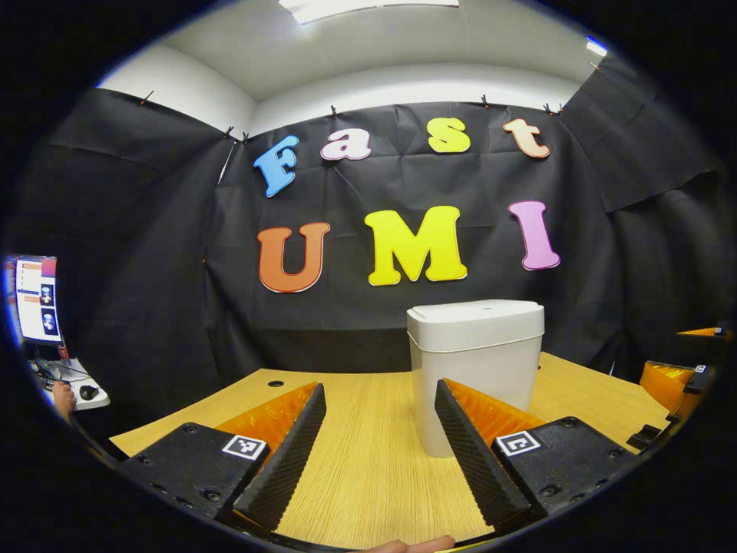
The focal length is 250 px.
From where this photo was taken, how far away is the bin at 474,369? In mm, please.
261

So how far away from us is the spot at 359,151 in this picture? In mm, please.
895

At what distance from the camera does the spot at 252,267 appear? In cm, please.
85.5

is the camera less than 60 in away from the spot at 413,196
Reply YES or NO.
YES.

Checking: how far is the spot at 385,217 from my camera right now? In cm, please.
83.5

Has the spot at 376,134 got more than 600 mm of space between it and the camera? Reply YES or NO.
YES.

